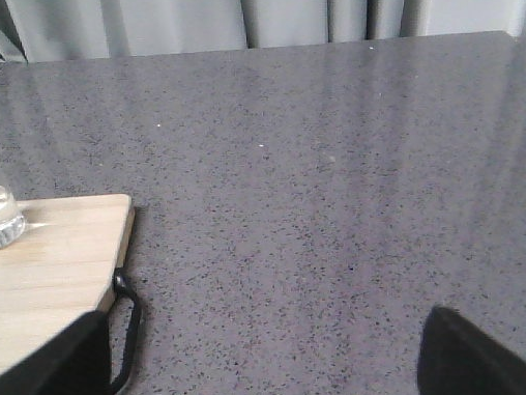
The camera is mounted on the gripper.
how far the dark loop handle at (122, 289) from gripper fingers
In centimetres, please.
24.5
